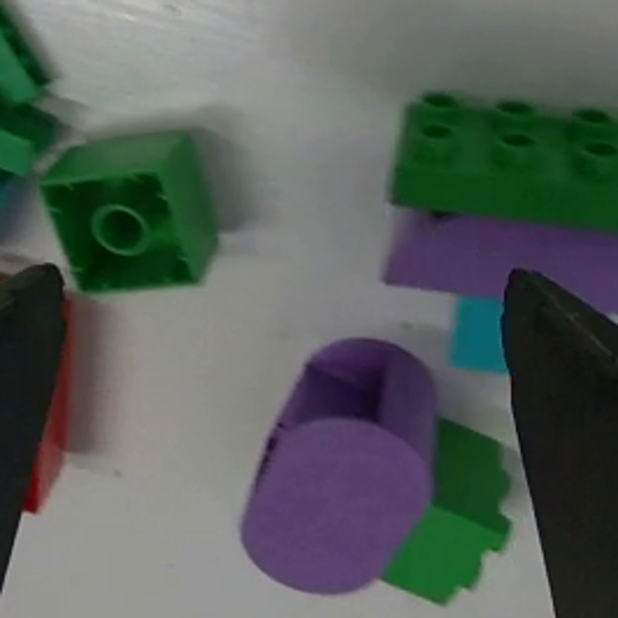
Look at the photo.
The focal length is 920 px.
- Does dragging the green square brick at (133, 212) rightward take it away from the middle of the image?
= no
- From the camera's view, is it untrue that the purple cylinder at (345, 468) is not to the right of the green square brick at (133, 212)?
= yes
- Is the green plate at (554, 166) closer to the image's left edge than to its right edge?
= no
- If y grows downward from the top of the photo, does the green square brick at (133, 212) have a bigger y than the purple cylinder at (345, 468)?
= no
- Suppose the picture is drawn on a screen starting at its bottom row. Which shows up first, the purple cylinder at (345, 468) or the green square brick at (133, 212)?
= the purple cylinder
